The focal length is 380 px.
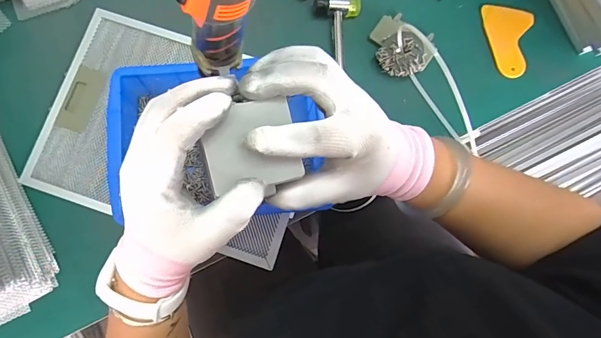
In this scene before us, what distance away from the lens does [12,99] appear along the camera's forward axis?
45.9 cm

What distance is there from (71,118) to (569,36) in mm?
692

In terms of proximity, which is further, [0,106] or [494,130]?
[494,130]

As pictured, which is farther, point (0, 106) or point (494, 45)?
point (494, 45)

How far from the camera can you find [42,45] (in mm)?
477

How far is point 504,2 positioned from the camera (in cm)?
56.1

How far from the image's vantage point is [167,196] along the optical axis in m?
0.224

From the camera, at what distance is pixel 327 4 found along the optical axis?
1.667 ft

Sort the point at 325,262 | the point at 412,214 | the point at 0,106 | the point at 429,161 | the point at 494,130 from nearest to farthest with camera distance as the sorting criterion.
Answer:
1. the point at 429,161
2. the point at 412,214
3. the point at 0,106
4. the point at 325,262
5. the point at 494,130

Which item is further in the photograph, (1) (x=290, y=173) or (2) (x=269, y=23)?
(2) (x=269, y=23)

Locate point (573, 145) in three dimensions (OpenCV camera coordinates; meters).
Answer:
(0.605, -0.053, 0.931)

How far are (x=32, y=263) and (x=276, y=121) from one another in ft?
1.196

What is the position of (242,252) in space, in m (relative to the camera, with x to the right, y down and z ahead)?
(-0.073, 0.103, 0.462)

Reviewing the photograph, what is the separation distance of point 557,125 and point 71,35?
0.969 metres

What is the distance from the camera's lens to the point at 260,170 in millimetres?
244

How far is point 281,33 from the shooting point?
52.8cm

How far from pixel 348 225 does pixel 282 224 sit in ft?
0.659

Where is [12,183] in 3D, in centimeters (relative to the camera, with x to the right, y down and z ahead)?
(-36.2, 1.8, 43.6)

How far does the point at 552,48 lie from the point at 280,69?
20.11 inches

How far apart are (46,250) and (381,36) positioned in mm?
510

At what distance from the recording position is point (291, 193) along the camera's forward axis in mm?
264

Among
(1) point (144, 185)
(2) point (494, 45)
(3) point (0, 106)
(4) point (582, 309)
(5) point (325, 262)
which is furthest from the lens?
(5) point (325, 262)

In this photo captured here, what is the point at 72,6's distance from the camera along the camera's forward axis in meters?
0.491
